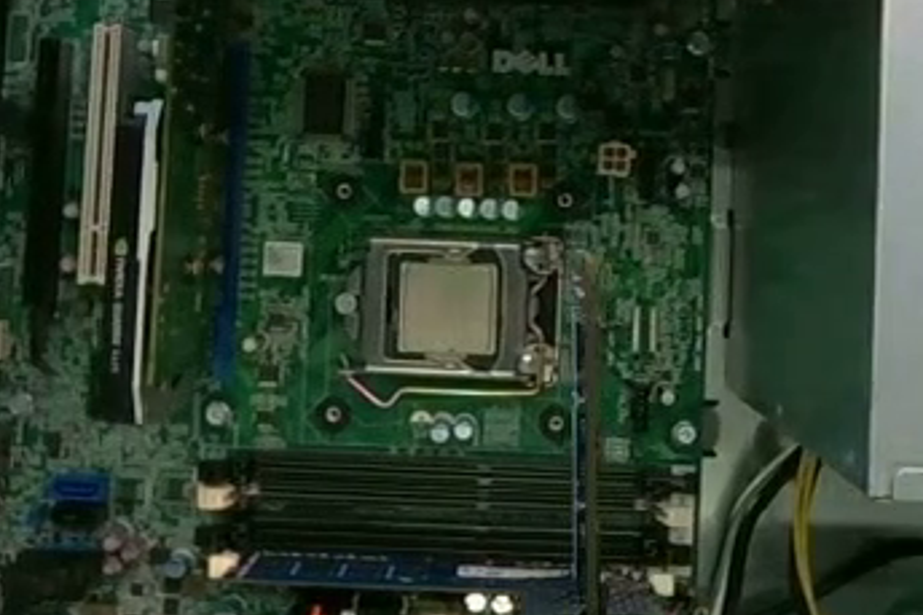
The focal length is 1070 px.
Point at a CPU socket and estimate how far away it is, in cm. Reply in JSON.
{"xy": [452, 312], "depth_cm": 35.3}
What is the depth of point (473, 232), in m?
0.36
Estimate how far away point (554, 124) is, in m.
0.36
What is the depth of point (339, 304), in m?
0.35
